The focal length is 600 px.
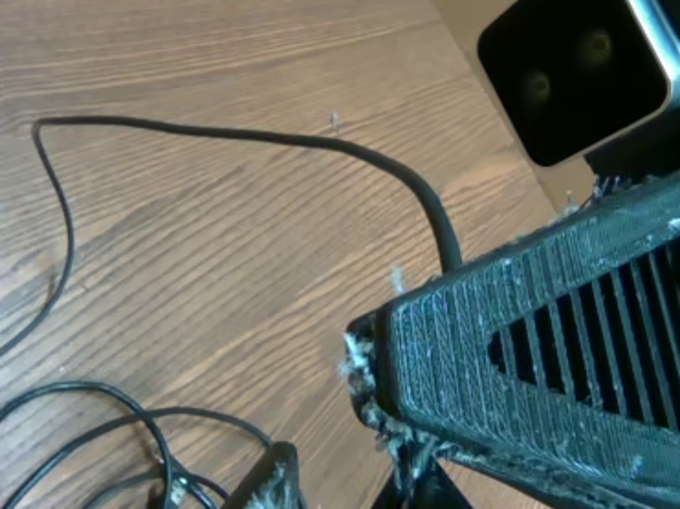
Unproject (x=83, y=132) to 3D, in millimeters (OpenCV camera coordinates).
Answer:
(-185, -88, 434)

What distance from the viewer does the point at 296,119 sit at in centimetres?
58.8

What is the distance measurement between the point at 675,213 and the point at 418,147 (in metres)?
0.627

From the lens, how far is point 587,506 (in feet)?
0.314

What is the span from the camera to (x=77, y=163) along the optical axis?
42.2cm

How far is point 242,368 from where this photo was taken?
0.448 metres

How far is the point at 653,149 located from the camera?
5.67 inches

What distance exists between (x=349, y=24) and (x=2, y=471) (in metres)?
0.581

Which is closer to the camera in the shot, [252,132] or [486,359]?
[486,359]

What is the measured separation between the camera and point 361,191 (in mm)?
612

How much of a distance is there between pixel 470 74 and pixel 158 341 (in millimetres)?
643

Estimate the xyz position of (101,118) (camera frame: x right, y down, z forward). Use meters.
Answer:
(-0.177, -0.101, 0.448)

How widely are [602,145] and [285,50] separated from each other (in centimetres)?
51.3

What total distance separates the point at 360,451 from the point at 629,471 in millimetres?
432

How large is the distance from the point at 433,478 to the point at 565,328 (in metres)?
0.031

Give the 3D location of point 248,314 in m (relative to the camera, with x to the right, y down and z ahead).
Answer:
(-0.071, 0.047, 0.469)

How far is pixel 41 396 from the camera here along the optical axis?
0.354m

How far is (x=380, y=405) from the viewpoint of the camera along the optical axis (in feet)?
0.253

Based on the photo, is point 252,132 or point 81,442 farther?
point 252,132

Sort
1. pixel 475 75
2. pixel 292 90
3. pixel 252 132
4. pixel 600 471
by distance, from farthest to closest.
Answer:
pixel 475 75
pixel 292 90
pixel 252 132
pixel 600 471

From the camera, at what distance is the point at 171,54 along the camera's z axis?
0.515m

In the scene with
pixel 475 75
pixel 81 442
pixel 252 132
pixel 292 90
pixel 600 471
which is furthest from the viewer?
pixel 475 75

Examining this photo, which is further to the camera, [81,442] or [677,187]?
[81,442]
